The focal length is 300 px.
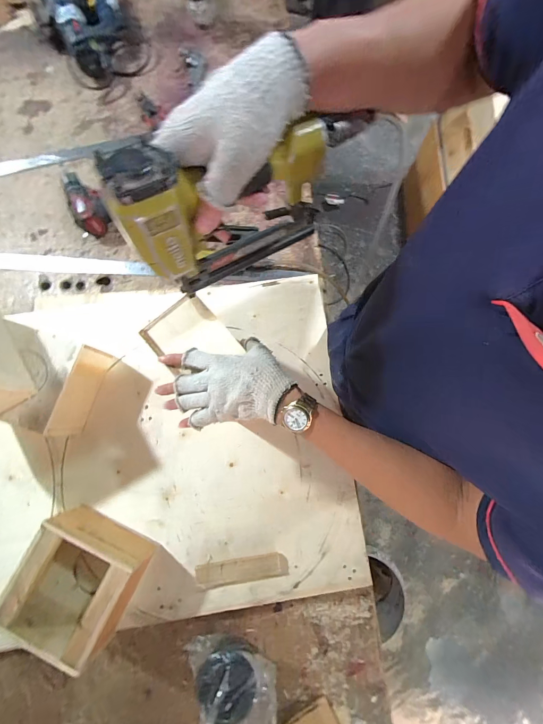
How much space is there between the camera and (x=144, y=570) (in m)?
0.528

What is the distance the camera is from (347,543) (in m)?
0.538

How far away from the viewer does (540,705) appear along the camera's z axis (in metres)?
1.060

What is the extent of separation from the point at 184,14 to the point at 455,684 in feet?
7.740

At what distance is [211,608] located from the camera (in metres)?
0.520

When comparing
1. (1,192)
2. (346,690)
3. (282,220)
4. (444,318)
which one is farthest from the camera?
(1,192)

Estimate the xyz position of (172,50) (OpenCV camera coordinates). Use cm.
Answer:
(-23.5, -75.4, 78.7)

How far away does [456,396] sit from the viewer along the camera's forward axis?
9.84 inches

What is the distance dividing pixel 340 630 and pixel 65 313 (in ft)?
2.675

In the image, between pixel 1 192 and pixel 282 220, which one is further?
pixel 1 192

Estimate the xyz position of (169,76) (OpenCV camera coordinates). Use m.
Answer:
(-0.243, -0.693, 0.786)

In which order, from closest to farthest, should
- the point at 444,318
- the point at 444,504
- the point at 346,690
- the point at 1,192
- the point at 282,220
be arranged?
the point at 444,318
the point at 444,504
the point at 282,220
the point at 346,690
the point at 1,192

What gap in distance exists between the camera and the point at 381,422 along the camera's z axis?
364 mm

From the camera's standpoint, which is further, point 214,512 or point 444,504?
point 214,512

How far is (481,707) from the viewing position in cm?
106.4

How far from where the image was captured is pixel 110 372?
24.27 inches

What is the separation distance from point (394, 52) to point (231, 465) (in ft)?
1.917

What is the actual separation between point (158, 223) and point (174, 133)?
0.218 ft

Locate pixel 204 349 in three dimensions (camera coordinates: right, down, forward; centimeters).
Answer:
(-8.9, -1.5, 42.6)

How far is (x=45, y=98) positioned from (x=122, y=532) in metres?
1.001

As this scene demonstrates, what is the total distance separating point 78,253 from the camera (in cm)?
70.9

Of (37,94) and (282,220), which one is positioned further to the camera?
(37,94)

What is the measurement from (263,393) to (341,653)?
0.550 m
